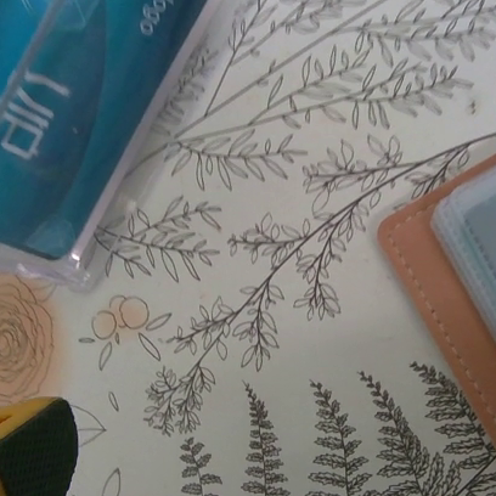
I want a half-size crop that includes the blue VIP credit card at (x=27, y=192). Which half do I discard, right or left? Return JSON.
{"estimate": "right"}

In a sideways sweep starting at the far left edge of the camera view, does the gripper line up with the blue VIP credit card at (x=27, y=192) after or before its current spot? Return JSON.
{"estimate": "before"}

